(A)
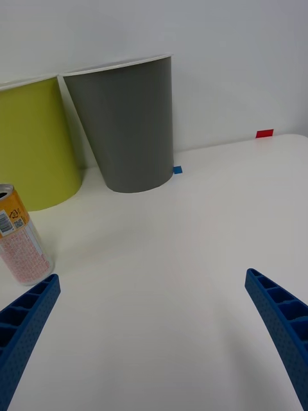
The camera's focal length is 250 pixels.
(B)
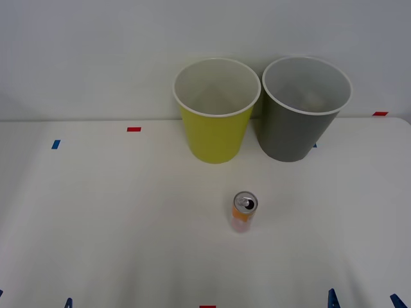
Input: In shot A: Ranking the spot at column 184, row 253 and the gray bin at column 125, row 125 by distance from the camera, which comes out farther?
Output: the gray bin at column 125, row 125
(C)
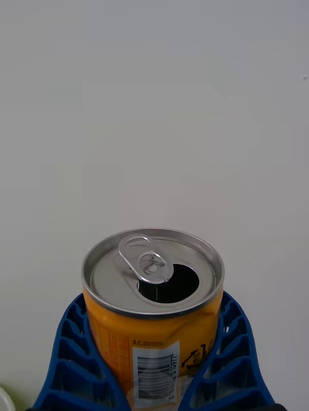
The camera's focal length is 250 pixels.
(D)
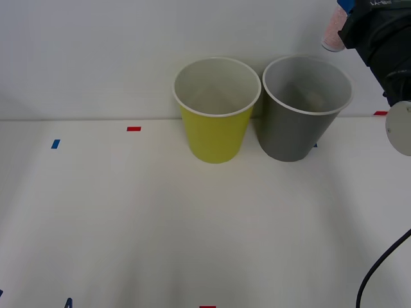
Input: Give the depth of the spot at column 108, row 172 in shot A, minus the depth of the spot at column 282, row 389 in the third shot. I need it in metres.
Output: 0.244 m
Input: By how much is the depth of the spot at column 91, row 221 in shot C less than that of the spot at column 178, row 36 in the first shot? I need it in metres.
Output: 0.263 m
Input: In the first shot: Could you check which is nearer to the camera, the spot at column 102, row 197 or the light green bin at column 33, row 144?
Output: the light green bin at column 33, row 144
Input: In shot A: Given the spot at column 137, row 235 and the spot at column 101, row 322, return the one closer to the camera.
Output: the spot at column 101, row 322
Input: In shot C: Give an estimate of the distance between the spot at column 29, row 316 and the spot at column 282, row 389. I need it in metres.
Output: 0.276 m
